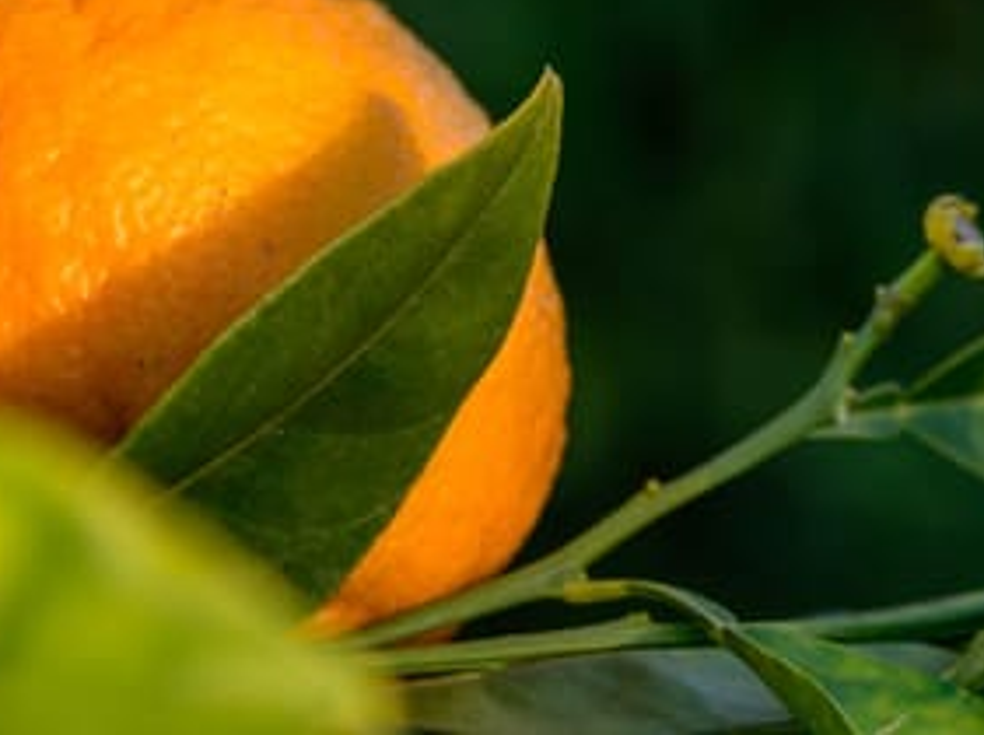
The camera is separated from the orange fruit by 377 millimeters.
The fruit stem located at (677, 488) appears at a camera distance of 389 millimeters.
